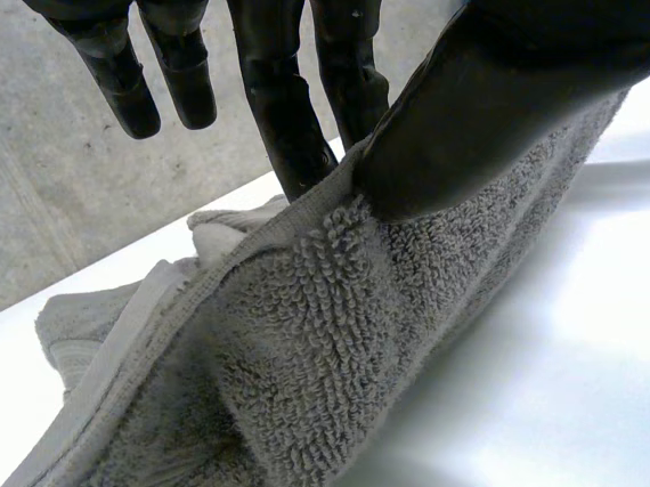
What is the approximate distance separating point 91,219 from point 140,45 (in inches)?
10.86

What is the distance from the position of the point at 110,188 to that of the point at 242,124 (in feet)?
0.862

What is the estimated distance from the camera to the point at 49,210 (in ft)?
1.995

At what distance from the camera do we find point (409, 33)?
3.584 ft

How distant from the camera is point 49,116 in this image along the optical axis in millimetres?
605

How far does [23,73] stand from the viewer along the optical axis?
0.584 metres

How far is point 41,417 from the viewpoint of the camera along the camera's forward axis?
0.331 m

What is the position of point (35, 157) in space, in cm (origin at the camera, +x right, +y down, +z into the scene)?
(-38.4, -11.4, 59.6)

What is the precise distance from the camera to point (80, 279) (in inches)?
23.19

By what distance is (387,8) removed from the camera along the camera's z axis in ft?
3.361

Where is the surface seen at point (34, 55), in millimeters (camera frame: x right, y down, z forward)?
(-381, -247, 592)

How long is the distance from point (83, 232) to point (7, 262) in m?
0.100

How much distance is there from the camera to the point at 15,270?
1.912 ft

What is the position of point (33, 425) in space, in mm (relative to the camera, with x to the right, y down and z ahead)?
(-212, 133, 323)

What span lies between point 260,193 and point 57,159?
29.3cm

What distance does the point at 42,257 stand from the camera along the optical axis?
1.981 ft

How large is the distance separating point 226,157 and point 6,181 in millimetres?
329
